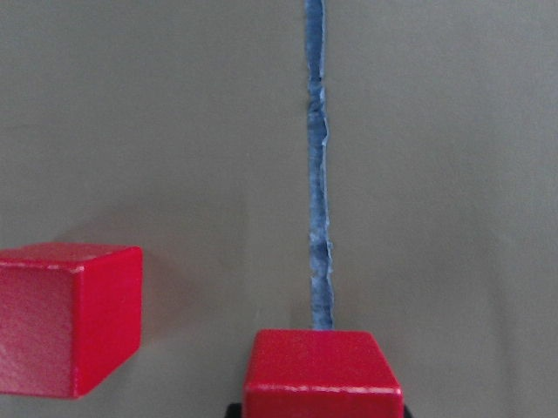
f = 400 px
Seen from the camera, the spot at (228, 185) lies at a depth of 18 cm.
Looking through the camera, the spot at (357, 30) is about 18 cm away.
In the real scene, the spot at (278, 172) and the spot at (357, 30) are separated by 7 cm, point to point.
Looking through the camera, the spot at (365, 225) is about 18 cm away.
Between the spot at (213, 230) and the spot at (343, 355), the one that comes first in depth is the spot at (343, 355).
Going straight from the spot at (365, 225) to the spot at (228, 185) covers 6 cm.
